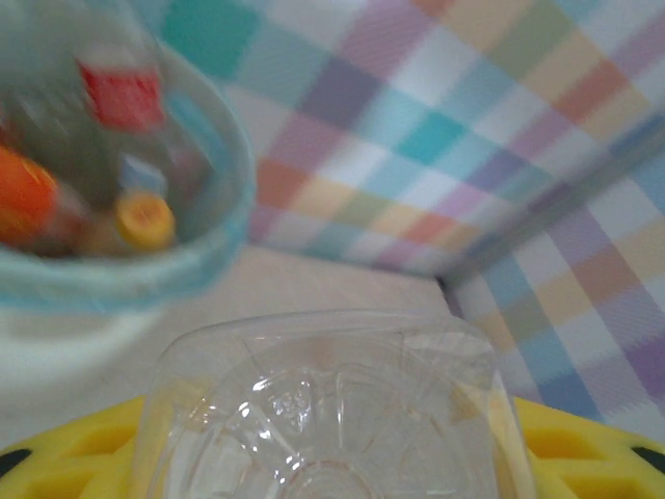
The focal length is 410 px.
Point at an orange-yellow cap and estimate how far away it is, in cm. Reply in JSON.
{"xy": [143, 217], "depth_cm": 23.8}
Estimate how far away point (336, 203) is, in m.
0.695
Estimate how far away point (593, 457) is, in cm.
6.0
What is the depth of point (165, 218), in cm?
24.3
